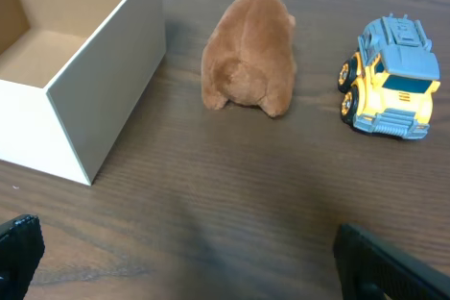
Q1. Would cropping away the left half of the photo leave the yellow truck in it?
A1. yes

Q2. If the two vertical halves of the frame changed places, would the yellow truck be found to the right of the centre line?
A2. no

